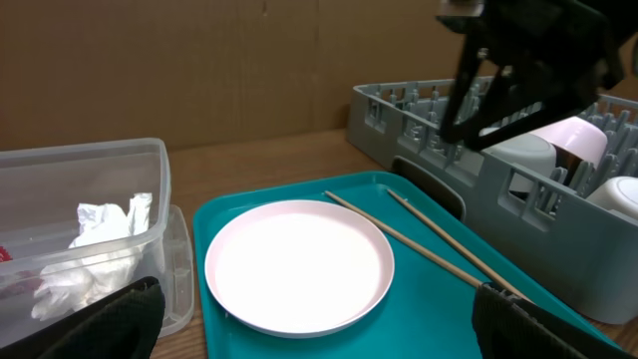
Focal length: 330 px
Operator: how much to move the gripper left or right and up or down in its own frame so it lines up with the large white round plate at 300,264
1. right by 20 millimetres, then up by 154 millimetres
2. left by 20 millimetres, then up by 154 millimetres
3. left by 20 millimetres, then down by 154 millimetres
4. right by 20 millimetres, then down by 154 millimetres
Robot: 3
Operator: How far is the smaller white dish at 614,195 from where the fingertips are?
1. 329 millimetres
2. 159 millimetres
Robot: 1
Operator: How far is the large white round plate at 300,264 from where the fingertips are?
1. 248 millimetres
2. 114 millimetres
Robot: 1
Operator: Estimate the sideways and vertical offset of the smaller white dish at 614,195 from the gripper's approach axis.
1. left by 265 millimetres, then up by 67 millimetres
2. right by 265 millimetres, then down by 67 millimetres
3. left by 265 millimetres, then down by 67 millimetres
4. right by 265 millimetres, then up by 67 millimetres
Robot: 2
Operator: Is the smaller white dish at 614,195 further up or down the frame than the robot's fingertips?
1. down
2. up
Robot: 2
